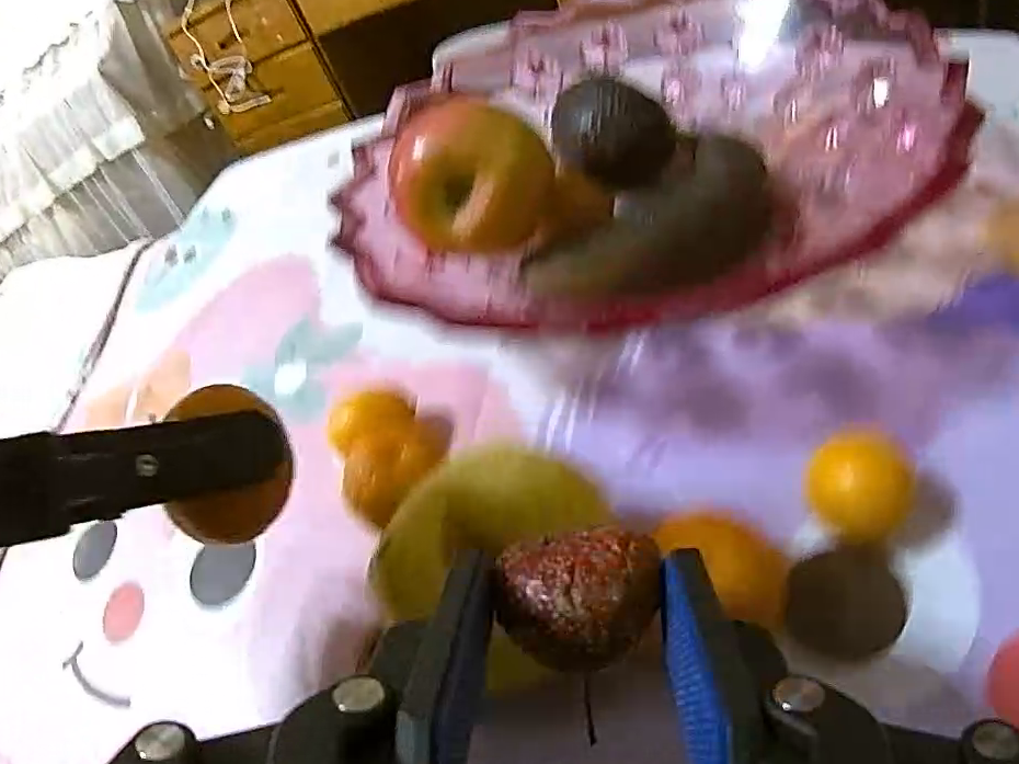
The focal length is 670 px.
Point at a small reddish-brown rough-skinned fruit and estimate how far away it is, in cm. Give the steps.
Location: (576, 594)
Edges: (570, 532), (590, 672)
Size in the image = √((590 − 570)² + (672 − 532)²) = 141 px
Real size ≈ 2.5 cm
Distance from the camera = focal length × real size / size in the image = 670 × 2.5 / 141 = 11.9 cm
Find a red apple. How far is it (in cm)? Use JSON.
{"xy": [468, 175], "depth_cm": 23.6}
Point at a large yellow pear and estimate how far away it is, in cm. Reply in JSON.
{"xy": [464, 515], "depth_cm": 17.2}
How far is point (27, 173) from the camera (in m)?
1.251
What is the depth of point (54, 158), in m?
1.223
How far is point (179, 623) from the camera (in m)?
0.243
